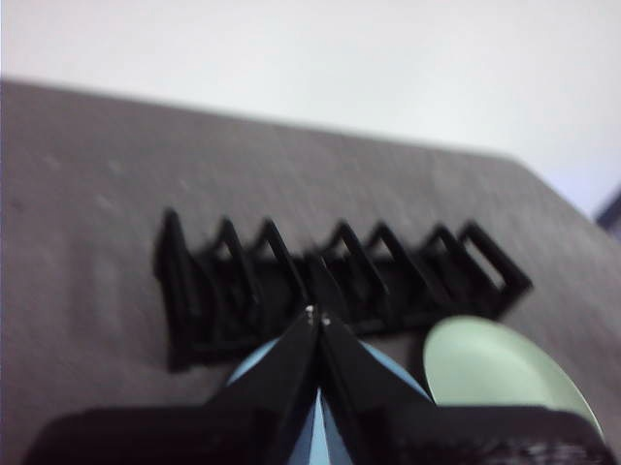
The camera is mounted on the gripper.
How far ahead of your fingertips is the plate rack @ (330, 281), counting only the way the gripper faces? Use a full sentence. For the fingertips to be even with the plate rack @ (330, 281), the arm must advance 12.6 in.
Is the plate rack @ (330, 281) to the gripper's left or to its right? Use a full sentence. To line up with the plate rack @ (330, 281), the gripper must shift right.
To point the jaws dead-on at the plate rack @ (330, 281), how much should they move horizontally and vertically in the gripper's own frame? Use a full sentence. To center the plate rack @ (330, 281) on the tool axis, the gripper moves 0.5 in to the right and 5.8 in down.
